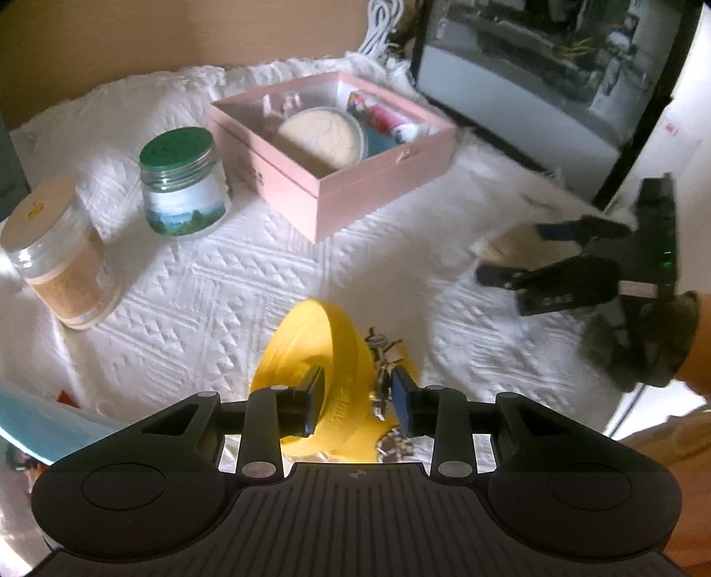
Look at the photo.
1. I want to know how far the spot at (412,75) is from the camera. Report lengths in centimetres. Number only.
44.1
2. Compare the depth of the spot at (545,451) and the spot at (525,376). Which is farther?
spot at (525,376)
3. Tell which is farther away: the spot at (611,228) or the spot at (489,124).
spot at (489,124)
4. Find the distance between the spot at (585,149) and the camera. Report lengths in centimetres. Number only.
30.3
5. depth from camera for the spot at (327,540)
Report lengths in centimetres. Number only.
4.2
